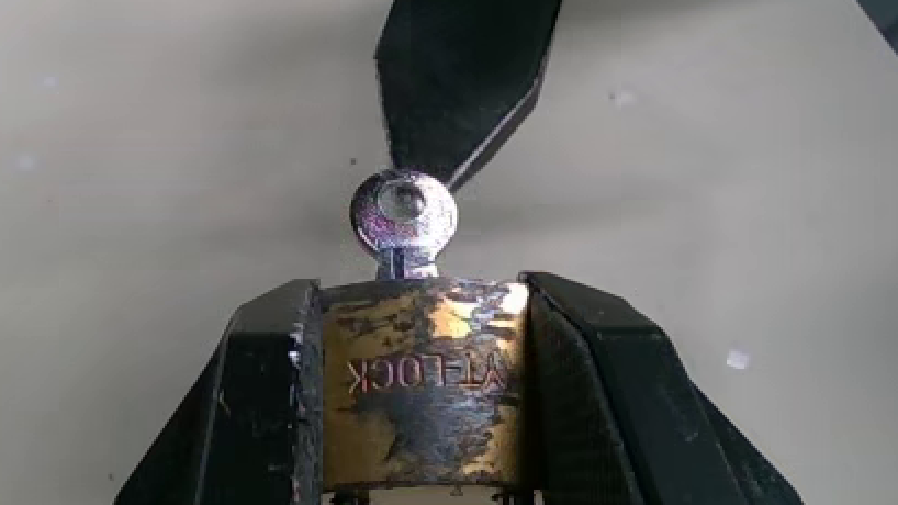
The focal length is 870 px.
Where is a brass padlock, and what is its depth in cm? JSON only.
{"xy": [427, 409], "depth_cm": 8.6}
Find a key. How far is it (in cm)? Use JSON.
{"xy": [405, 216], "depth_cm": 10.4}
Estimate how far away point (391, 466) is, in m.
0.085
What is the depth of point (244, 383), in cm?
7.3
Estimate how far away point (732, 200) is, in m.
0.245
